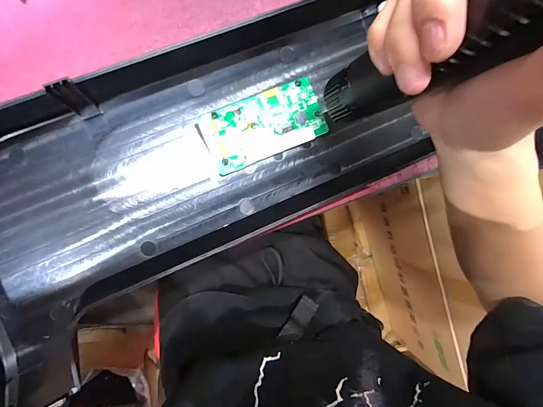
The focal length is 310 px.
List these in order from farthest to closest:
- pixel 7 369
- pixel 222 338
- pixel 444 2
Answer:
pixel 222 338, pixel 7 369, pixel 444 2

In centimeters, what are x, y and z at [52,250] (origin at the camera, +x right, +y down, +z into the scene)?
(-16.0, 3.4, 21.8)

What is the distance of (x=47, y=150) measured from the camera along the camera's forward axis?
0.714 ft

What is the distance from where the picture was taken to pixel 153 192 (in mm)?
232

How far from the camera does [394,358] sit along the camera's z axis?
0.338 metres

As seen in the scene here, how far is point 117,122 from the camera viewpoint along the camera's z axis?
22.8 cm

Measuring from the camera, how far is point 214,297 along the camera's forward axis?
0.410m

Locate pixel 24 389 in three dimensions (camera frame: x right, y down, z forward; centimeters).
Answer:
(-16.9, 12.8, 20.3)

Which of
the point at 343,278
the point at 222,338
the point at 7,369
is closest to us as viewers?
the point at 7,369

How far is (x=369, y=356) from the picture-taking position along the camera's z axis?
34.6cm

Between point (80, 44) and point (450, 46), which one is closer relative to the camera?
point (450, 46)

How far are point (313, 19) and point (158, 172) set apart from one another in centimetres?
17.3

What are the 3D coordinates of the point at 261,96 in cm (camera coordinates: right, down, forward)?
(-0.9, -8.4, 24.4)

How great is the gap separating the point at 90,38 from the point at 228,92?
11.0cm

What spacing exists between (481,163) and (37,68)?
0.299m

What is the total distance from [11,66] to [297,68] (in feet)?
0.705

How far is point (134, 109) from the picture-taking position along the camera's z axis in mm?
232

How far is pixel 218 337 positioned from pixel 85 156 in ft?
0.893

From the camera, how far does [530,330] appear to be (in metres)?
0.254

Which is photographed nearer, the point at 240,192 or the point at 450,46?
the point at 450,46

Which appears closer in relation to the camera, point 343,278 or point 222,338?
point 222,338

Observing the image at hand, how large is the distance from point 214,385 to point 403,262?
0.528m

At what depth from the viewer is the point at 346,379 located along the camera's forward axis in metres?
0.331
